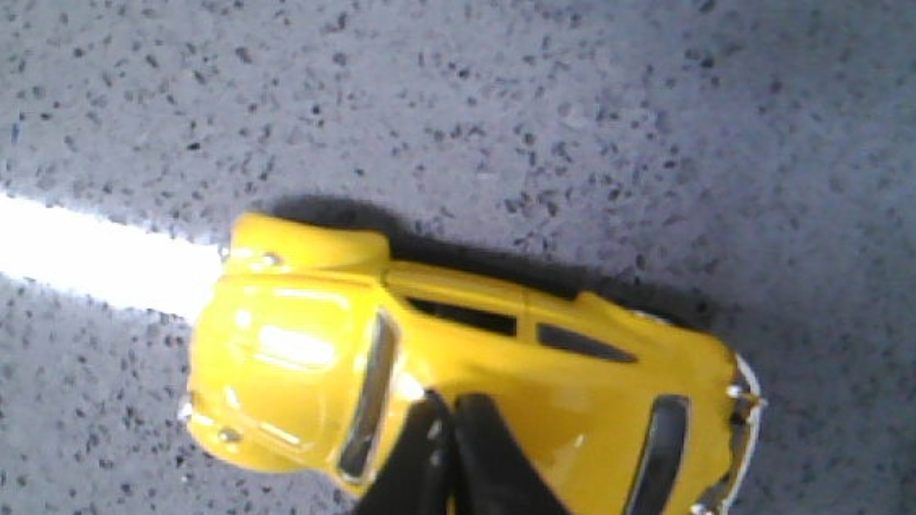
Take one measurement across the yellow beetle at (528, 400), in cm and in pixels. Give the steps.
Actual size ≈ 10.6 cm
Edges: (196, 323), (751, 453)
Apparent size = √((751 - 196)² + (453 - 323)²) = 570 px
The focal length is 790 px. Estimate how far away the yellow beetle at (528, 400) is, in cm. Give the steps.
Depth = focal length × actual size / apparent size = 790 × 10.6 / 570 = 14.7 cm
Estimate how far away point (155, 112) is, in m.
0.162
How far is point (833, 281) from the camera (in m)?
0.165
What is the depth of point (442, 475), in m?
0.092
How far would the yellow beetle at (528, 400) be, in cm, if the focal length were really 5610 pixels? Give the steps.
Depth = focal length × actual size / apparent size = 5610 × 10.6 / 570 = 104.3 cm
